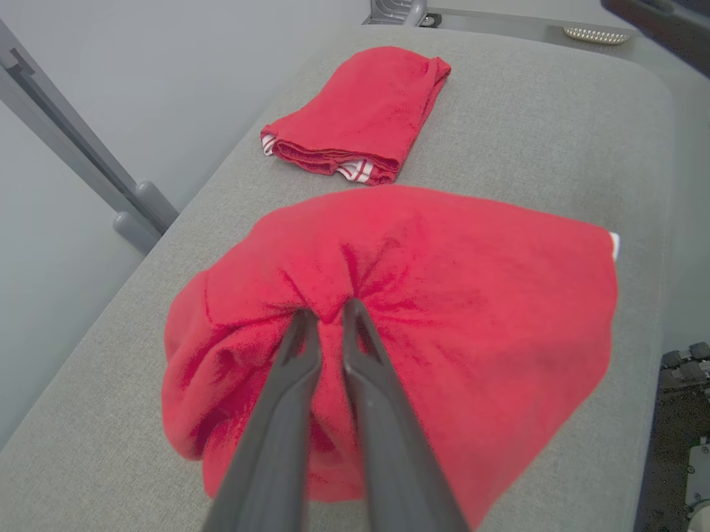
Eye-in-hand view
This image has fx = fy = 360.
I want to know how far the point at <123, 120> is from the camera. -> Roughly 58.3 cm.
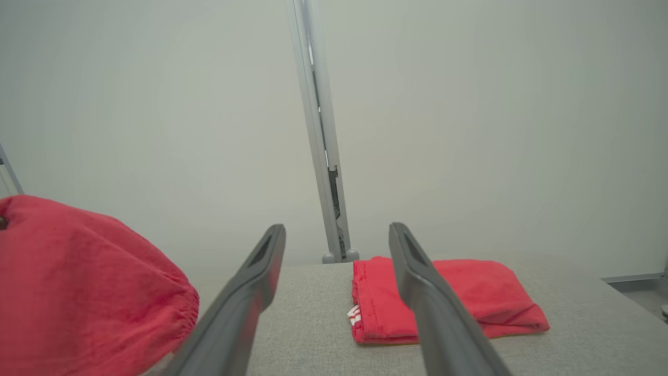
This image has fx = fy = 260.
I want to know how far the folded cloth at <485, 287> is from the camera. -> Roughly 30.1 cm.
